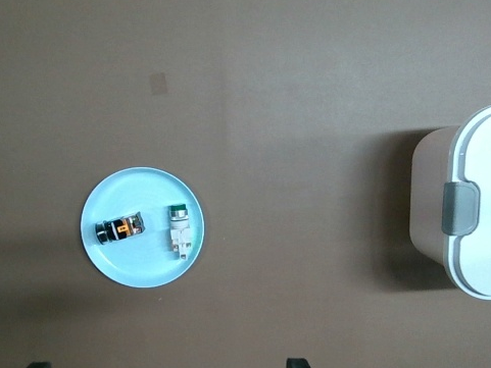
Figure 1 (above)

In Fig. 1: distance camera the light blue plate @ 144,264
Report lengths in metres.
0.615 meters.

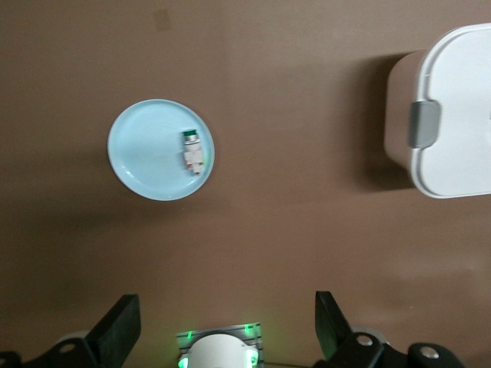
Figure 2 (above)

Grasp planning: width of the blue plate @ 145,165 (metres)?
0.189 meters.

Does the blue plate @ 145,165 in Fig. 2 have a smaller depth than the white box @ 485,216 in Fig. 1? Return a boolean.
False

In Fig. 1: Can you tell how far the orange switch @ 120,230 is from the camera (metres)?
0.580 meters.

